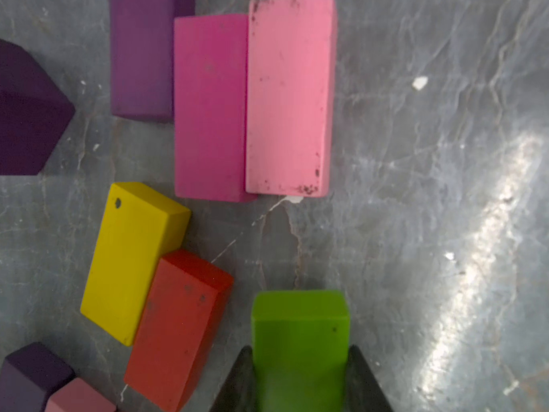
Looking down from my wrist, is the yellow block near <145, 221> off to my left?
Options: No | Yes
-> Yes
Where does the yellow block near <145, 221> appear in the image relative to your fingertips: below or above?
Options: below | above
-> above
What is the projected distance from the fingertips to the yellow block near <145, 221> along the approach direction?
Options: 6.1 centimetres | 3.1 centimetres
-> 3.1 centimetres
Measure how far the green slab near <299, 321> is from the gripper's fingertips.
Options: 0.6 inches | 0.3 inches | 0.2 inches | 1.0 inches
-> 1.0 inches
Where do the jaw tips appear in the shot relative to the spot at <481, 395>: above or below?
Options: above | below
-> above
